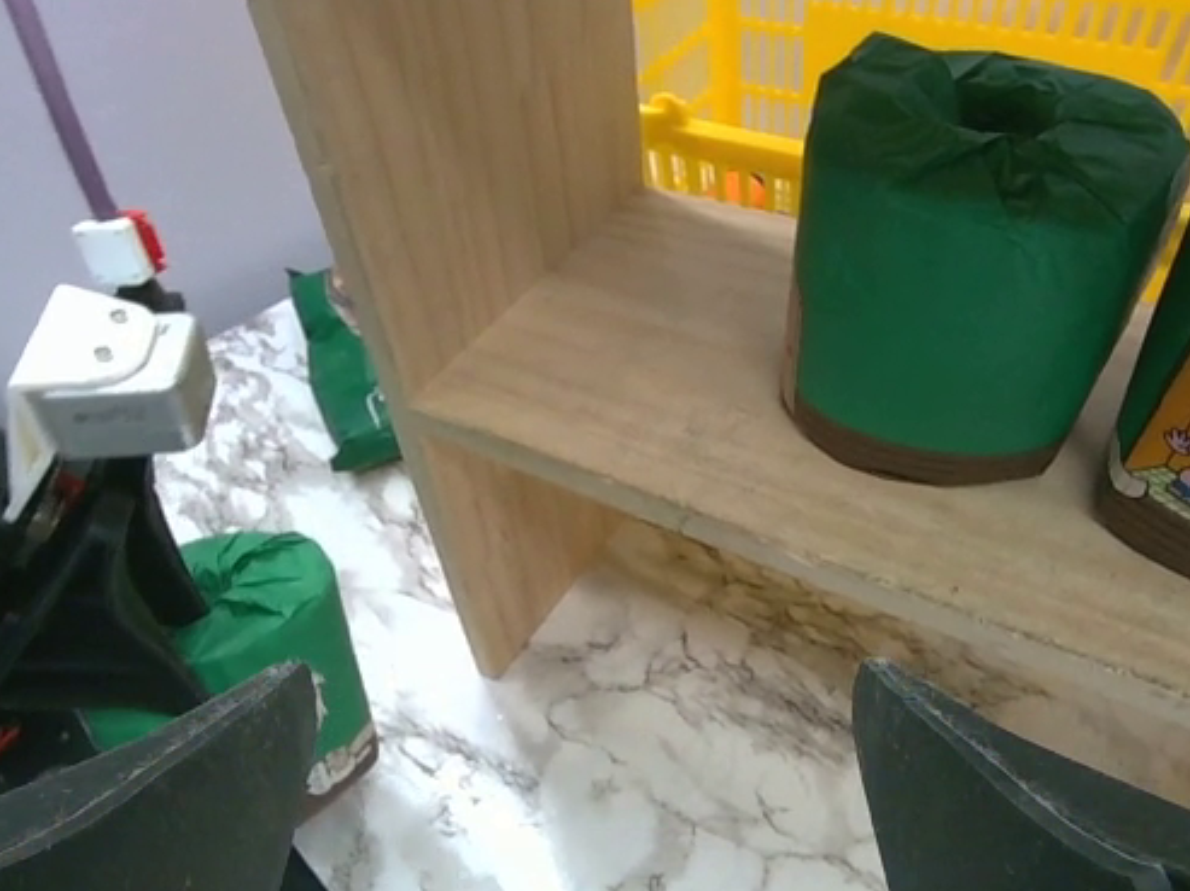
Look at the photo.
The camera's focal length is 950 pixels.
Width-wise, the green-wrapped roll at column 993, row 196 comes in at 4 inches.
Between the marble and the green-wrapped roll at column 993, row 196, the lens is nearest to the green-wrapped roll.
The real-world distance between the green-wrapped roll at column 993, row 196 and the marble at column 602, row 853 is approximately 14 inches.
